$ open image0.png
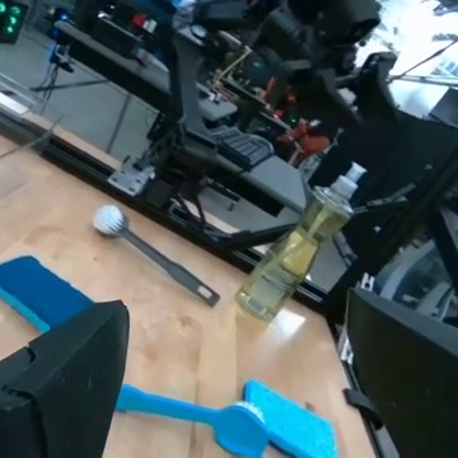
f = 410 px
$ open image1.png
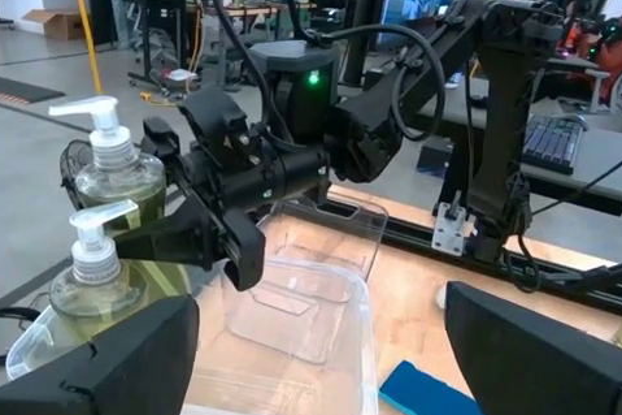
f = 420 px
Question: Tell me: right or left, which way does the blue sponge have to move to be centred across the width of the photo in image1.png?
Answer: Left.

